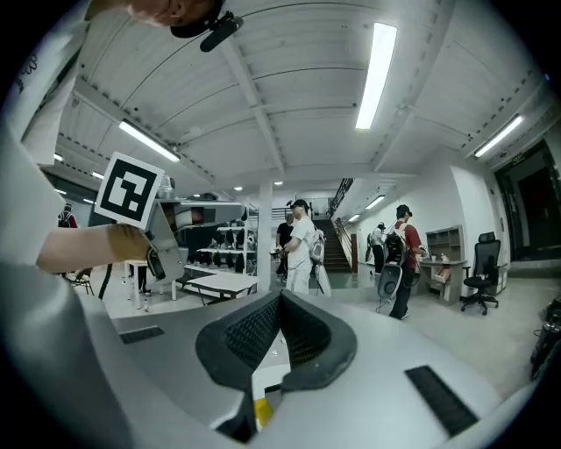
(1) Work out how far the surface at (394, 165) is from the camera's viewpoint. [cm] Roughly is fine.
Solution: 227 cm
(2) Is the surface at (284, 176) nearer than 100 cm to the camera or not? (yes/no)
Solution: No
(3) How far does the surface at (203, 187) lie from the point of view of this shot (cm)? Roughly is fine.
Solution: 323 cm
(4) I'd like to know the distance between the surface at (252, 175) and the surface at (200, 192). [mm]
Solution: 1613 mm
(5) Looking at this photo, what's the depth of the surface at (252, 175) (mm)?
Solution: 2930 mm
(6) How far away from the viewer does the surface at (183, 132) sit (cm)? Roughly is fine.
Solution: 163 cm
